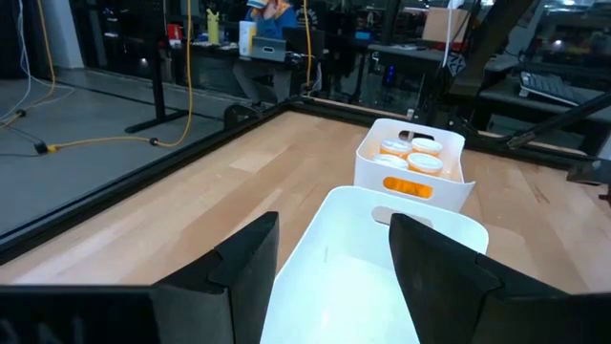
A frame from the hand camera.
In the pointing direction, the distance still to close between the jaws and the white cap at [423, 161] is 29 centimetres.
In the left-right direction, the white cap at [423, 161] is displaced from the claw by 14 centimetres right.
